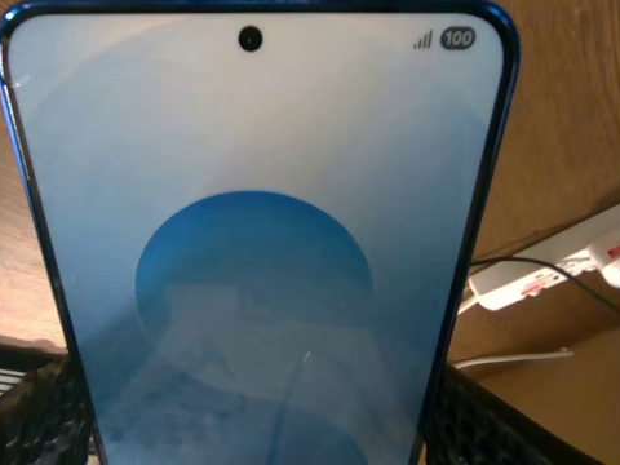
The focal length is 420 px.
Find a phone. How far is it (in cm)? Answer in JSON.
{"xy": [257, 141], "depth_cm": 6.4}
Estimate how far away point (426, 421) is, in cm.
8.6
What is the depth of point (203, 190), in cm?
6.8
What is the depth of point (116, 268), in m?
0.07
